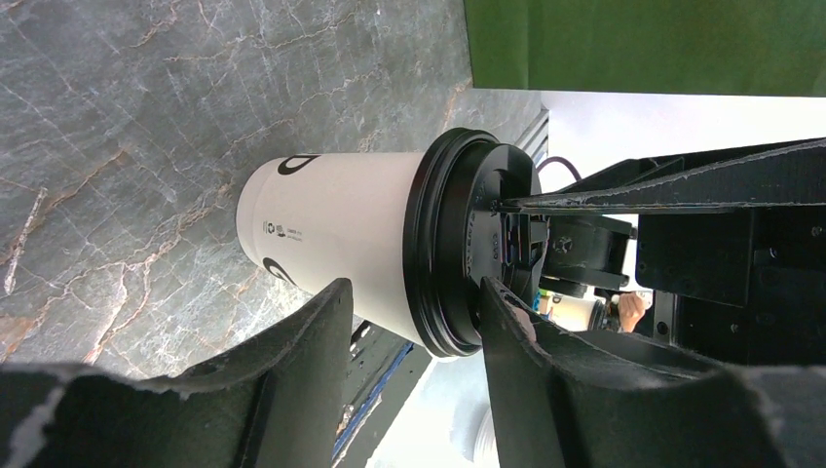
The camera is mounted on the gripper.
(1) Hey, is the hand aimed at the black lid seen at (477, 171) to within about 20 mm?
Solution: No.
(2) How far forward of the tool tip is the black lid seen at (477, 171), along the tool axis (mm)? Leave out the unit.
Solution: 26
